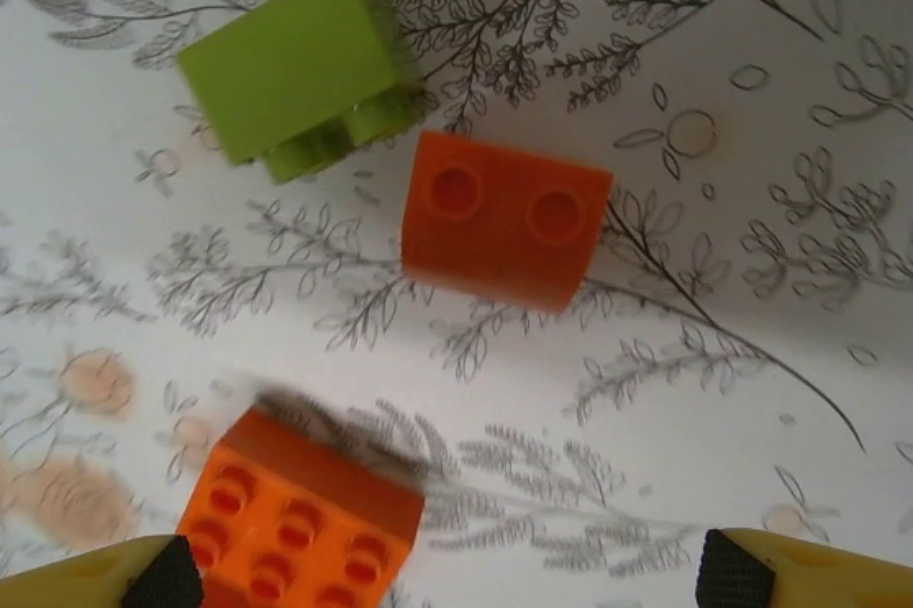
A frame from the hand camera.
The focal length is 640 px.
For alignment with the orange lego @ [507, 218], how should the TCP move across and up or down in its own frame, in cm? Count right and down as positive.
[+0.9, -4.3]
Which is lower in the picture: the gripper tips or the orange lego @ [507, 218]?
the gripper tips
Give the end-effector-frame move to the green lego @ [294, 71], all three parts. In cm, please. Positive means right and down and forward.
[-2.4, -6.5, +3.5]
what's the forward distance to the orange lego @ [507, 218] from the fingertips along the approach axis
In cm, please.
2.9
